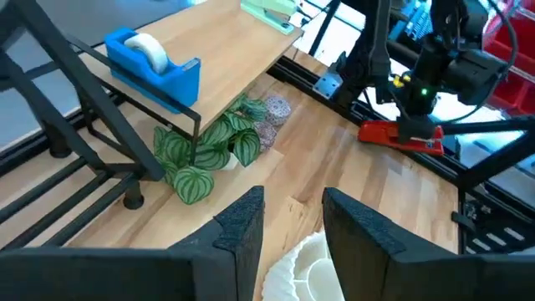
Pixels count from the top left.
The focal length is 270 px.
Prompt: what correction lines the end effector up with the blue tape dispenser? horizontal and vertical
Response: left 0.167 meters, up 0.060 meters

Prompt: By how much should the gripper move forward to bring its tips level with the blue tape dispenser?
Response: 0.239 meters

